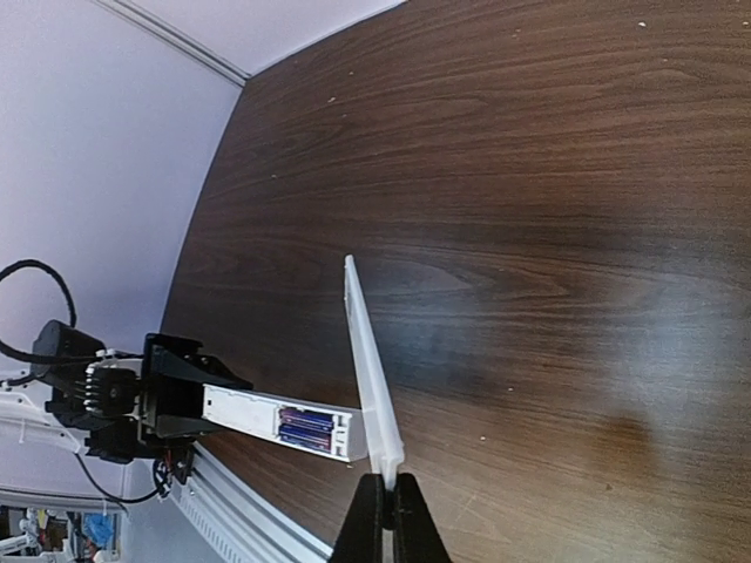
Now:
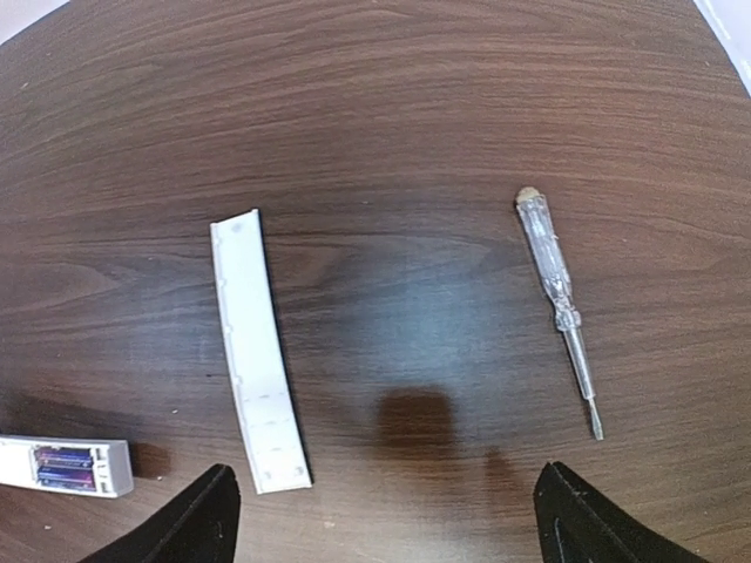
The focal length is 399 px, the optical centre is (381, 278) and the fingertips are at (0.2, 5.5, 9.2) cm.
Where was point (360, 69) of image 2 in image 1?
[665, 129]
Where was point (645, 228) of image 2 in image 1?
out of view
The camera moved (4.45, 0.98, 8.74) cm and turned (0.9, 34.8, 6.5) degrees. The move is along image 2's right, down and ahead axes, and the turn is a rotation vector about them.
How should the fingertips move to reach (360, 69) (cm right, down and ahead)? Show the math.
Same point in image 1: (665, 129)
Lens distortion: too large to triangulate
Depth by eye ~ 23.6 cm
Right of the camera ~ -1.3 cm
Down from the camera ~ -13.7 cm
Offset = (right, down, depth) - fingertips = (-1.3, -13.7, 23.6) - (0.2, 5.5, 9.2) = (-1.5, -19.2, 14.4) cm
Between the fingers? no
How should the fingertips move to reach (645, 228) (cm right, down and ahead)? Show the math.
Same point in image 1: out of view, so can't triangulate
Depth by eye ~ 19.2 cm
Right of the camera ~ 15.1 cm
Down from the camera ~ -2.9 cm
Offset = (right, down, depth) - fingertips = (15.1, -2.9, 19.2) - (0.2, 5.5, 9.2) = (14.9, -8.4, 10.0) cm
Between the fingers? no
